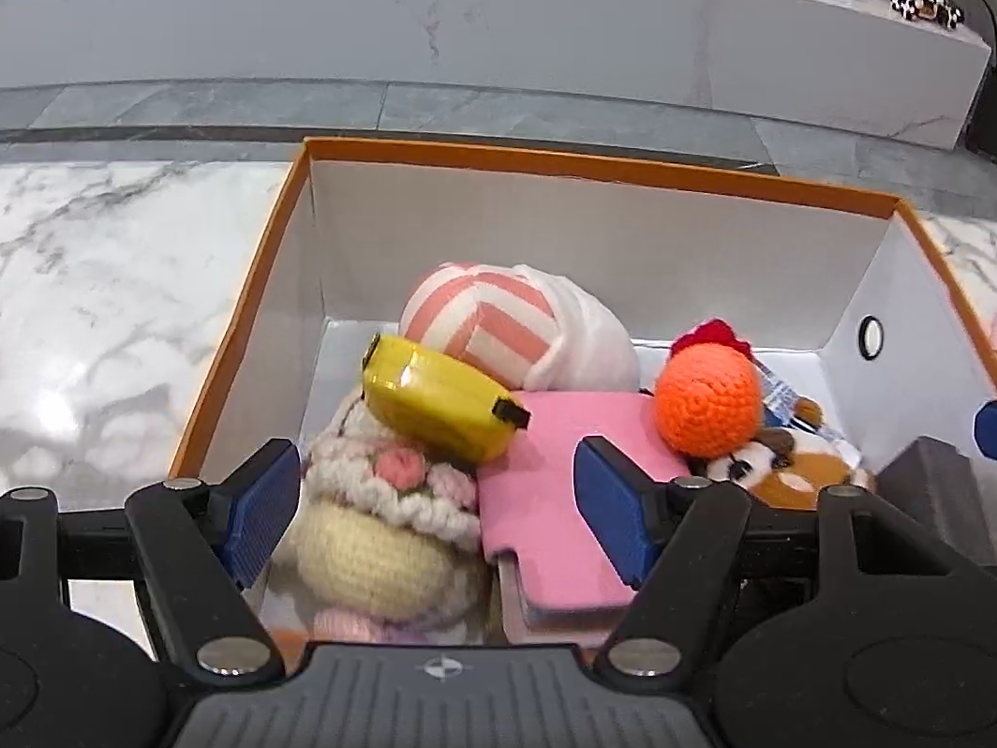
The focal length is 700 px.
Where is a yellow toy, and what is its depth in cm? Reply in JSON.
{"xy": [438, 399], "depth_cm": 21.8}
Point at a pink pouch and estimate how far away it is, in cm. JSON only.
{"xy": [551, 475], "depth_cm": 23.3}
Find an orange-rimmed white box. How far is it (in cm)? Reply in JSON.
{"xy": [242, 316], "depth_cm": 22.6}
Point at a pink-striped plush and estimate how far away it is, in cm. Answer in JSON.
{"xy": [493, 325], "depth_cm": 25.7}
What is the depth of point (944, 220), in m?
0.485
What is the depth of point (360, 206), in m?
0.319
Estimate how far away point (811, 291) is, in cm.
33.6
